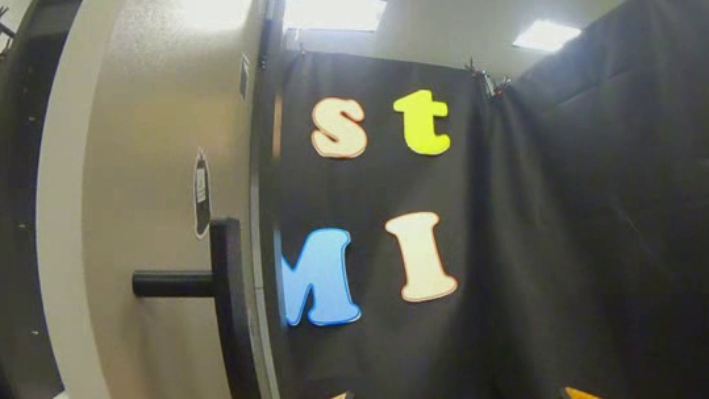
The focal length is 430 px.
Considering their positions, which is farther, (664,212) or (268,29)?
(664,212)

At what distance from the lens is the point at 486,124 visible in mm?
1261

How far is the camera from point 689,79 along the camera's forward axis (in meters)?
0.56

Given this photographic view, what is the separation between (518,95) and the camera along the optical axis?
1157 millimetres

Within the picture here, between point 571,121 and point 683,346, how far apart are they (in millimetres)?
654

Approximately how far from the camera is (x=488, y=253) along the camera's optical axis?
1092 mm

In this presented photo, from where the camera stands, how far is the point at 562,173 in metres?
0.95

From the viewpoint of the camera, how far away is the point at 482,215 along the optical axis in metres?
1.15

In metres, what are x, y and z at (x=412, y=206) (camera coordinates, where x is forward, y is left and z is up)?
(1.128, -0.156, -0.020)

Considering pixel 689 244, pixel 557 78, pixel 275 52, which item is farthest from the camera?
pixel 557 78

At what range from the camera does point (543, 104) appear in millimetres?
1036

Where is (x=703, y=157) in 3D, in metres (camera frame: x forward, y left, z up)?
(0.538, -0.592, 0.090)

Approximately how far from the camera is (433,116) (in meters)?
1.25

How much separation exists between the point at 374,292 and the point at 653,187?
706 millimetres

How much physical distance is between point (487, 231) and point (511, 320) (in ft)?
0.96

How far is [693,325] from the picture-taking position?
53.3cm

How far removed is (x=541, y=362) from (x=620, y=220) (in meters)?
0.45

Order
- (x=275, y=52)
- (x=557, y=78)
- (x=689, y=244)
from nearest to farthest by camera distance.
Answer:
(x=275, y=52)
(x=689, y=244)
(x=557, y=78)

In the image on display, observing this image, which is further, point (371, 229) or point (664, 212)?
point (371, 229)

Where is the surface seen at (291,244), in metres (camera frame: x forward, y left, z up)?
(1.027, 0.159, -0.123)

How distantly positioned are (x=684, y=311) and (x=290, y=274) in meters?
0.87

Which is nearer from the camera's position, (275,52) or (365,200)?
(275,52)

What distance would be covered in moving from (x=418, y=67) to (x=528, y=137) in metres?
0.45
